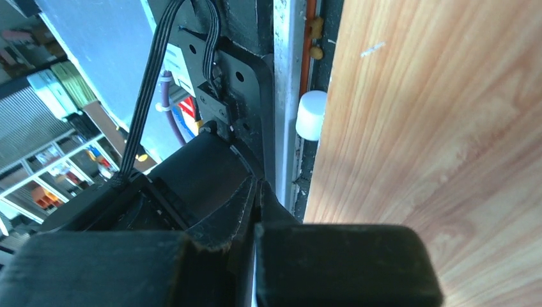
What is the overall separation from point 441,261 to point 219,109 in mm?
161

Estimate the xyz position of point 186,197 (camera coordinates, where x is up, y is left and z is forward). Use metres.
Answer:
(-0.030, 0.053, 0.178)

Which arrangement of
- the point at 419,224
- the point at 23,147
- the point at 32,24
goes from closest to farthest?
the point at 419,224
the point at 23,147
the point at 32,24

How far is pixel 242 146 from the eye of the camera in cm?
19.6

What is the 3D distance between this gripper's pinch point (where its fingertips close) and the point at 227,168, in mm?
46

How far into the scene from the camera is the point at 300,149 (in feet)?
0.669

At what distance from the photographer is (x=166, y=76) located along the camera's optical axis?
248 millimetres

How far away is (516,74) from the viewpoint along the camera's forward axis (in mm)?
71

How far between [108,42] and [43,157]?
4.412 m

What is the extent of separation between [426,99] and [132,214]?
14.8 centimetres

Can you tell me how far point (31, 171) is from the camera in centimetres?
358.5

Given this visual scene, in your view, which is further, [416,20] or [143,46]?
[143,46]

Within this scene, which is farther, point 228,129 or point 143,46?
point 143,46

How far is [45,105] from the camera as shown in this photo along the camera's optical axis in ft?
11.146

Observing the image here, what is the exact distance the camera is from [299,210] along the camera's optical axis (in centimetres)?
28.2

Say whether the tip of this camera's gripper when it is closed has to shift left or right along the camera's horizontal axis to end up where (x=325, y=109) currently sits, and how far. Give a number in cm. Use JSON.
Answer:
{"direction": "right", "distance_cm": 3.3}

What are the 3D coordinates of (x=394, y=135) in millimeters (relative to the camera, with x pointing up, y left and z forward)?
(7, -51, 111)

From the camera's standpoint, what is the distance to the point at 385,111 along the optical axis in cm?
10.7

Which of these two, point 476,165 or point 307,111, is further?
point 307,111

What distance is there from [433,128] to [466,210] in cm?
4.1

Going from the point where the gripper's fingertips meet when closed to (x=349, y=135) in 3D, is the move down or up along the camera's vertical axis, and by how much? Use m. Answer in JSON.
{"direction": "up", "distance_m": 0.026}

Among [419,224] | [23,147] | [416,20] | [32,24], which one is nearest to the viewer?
[416,20]

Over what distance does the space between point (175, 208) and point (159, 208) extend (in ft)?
0.058

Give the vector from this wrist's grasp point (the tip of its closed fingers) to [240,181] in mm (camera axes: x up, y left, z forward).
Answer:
(-3, 13, 43)

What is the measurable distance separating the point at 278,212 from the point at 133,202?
9.9 centimetres

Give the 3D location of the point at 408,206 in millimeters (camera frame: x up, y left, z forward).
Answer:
(-27, -68, 133)

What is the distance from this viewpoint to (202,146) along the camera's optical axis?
19.6 centimetres
